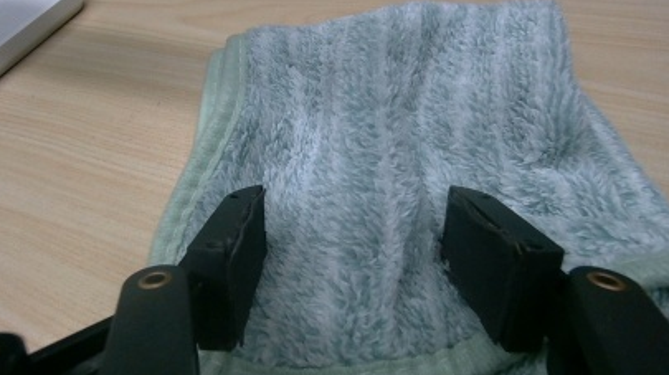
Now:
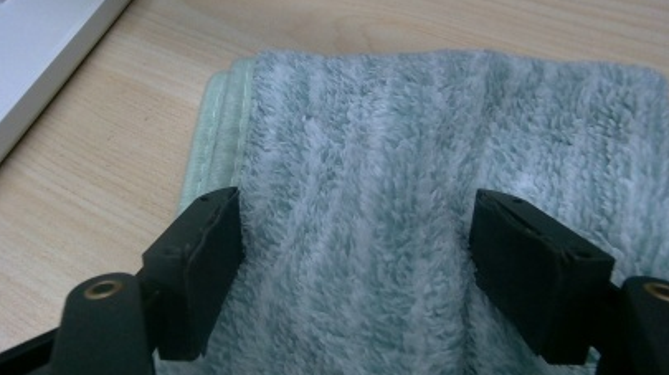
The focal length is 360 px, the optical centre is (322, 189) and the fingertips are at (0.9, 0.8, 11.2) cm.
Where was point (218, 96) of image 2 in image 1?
[218, 67]
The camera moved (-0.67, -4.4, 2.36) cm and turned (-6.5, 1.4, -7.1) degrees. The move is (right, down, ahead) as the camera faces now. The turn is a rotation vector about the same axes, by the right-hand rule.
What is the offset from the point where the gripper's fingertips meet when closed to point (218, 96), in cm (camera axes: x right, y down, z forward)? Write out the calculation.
In image 1: (218, 67)
Lens distortion: small
Without the rotation = (218, 67) rotated by (6.5, -1.4, 7.1) degrees = (222, 5)
Disparity in y = 5 − 96 = -91 px
Pixels from centre = 5 − 189 = -184 px
Depth = (focal length × move down − pixels from centre × move ahead) / disparity = (360 × (-4.4) − (-184) × 2.36) / (-91) = (-1584 − (-434.24)) / (-91) = -1149.76 / (-91) = 12.6 cm
Right of the camera = (x − centre x) × depth / focal length = (218 − 322) × 12.6 / 360 = -3.6 cm
Down from the camera = (y − centre y) × depth / focal length = (96 − 189) × 12.6 / 360 = -3.3 cm
Offset = (right, down, depth) − fingertips = (-3.6, -3.3, 12.6) − (0.9, 0.8, 11.2) = (-4.5, -4.1, 1.4) cm
Between the fingers? no
